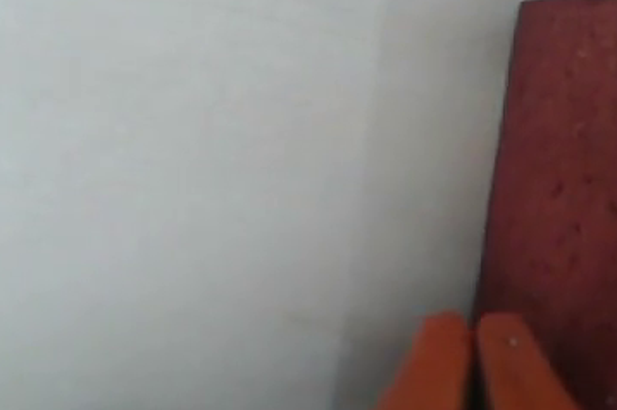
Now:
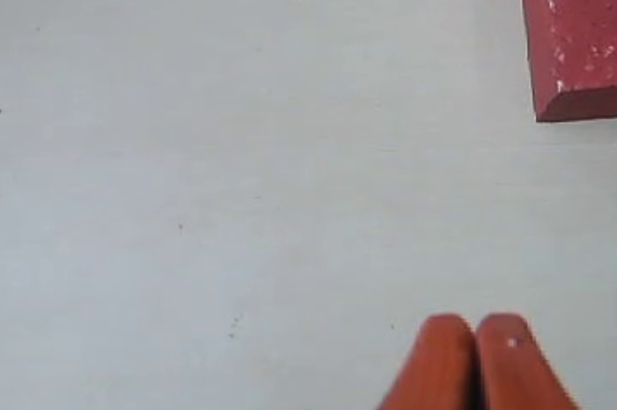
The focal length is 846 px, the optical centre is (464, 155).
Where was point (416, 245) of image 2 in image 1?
out of view
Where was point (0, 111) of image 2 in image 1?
out of view
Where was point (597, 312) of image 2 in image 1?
out of view
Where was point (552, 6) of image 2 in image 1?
out of view
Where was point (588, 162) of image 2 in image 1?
out of view
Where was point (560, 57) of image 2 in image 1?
out of view
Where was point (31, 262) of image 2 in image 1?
out of view
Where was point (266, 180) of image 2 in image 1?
out of view
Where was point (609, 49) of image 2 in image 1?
out of view
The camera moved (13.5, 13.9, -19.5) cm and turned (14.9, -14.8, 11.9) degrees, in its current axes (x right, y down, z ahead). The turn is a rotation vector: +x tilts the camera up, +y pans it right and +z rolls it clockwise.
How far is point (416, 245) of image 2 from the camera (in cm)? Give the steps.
Same point in image 1: out of view, so can't triangulate
Depth ~ 31.3 cm
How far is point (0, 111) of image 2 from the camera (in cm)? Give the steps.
Same point in image 1: out of view, so can't triangulate
Depth ~ 30.9 cm
